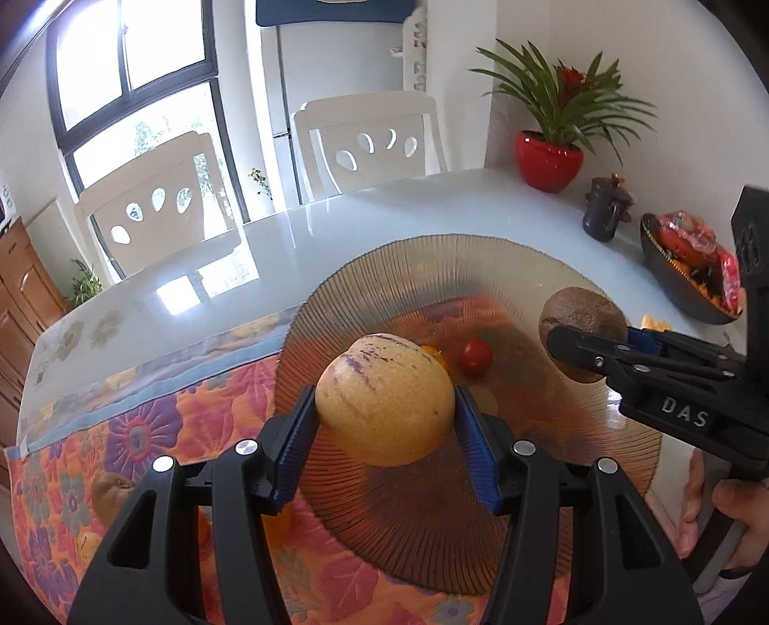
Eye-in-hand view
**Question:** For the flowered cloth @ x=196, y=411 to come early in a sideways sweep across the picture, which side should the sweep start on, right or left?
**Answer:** Left

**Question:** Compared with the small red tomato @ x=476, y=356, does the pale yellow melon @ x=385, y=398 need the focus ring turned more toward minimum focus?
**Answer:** Yes

